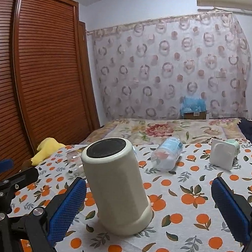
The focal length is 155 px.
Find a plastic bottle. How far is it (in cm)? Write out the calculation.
Pixel: (167, 153)
Edges: (155, 149), (178, 159)
Size in pixels = √((178 − 155)² + (159 − 149)²) = 25 px
True size ≈ 5.5 cm
Depth = focal length × true size ÷ size in pixels = 155 × 5.5 ÷ 25 = 34.1 cm
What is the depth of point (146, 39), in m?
1.895
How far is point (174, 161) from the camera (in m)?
0.333
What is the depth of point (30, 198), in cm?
27.7
